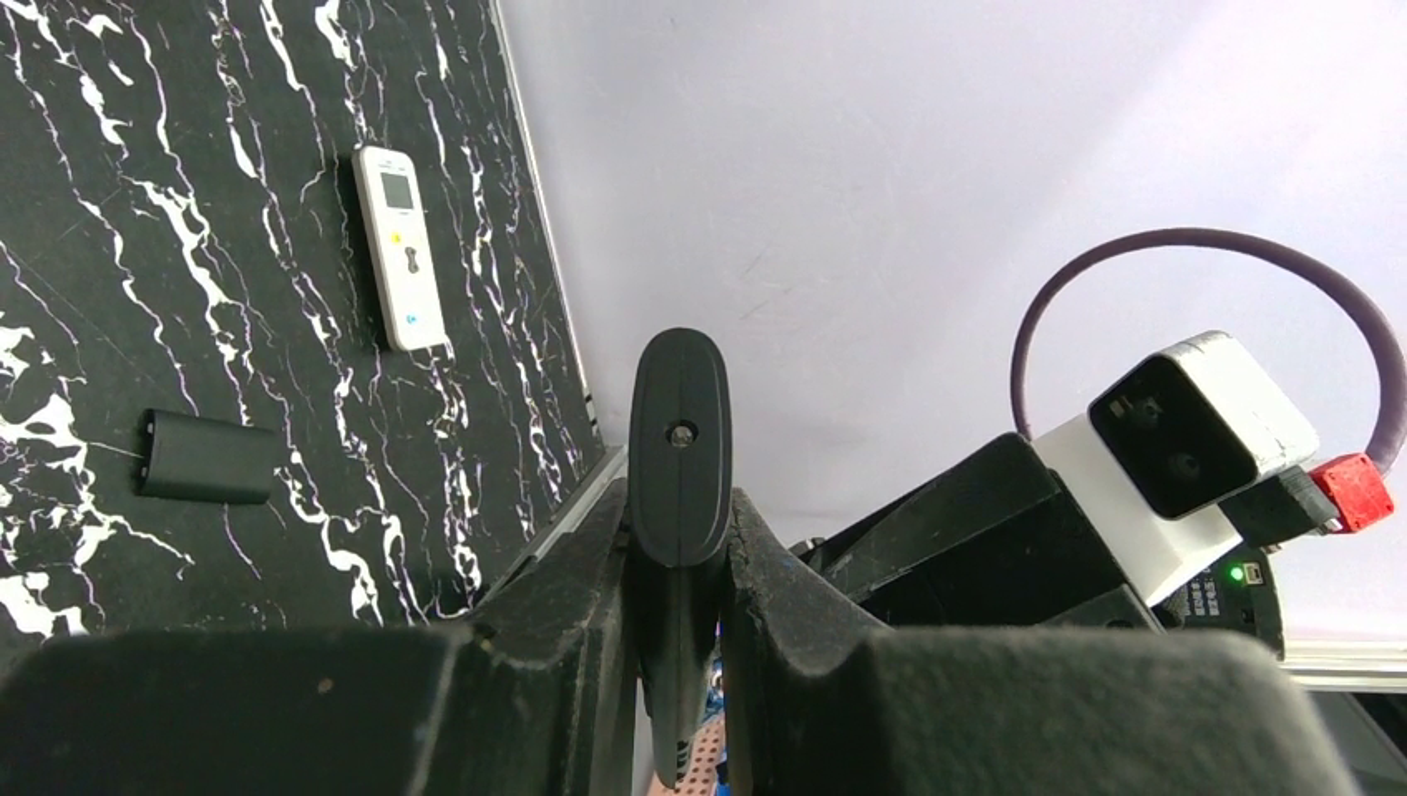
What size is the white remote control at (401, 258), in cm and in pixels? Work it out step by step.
True size ≈ 13.0 cm
Edges: (380, 148), (419, 347)
Size in pixels = √((419 - 380)² + (347 - 148)²) = 203 px
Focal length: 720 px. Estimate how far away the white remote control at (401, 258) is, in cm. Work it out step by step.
Distance = focal length × true size / size in pixels = 720 × 13.0 / 203 = 46.1 cm
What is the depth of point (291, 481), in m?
0.40
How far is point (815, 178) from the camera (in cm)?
71.1
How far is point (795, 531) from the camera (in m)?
0.87
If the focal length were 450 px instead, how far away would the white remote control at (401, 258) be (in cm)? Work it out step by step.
Distance = focal length × true size / size in pixels = 450 × 13.0 / 203 = 28.8 cm
